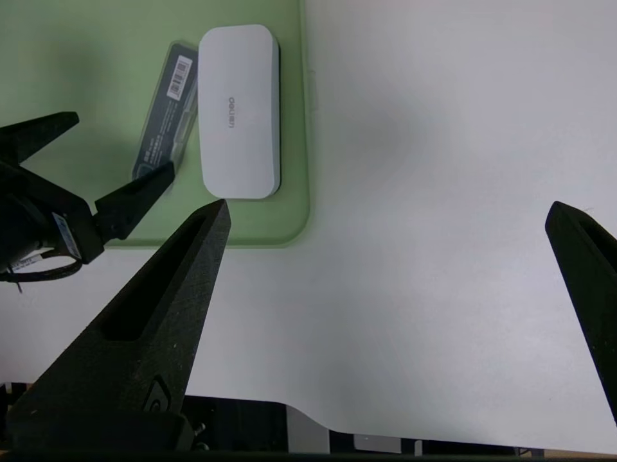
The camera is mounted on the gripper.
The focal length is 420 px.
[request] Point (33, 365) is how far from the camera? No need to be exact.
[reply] 46 cm.
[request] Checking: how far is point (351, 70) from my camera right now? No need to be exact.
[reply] 33 cm.
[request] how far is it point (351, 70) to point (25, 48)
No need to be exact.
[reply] 31 cm.
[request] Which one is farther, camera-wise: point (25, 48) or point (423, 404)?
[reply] Point (25, 48).
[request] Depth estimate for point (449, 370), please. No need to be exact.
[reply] 33 cm.
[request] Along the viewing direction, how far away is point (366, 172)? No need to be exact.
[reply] 33 cm.
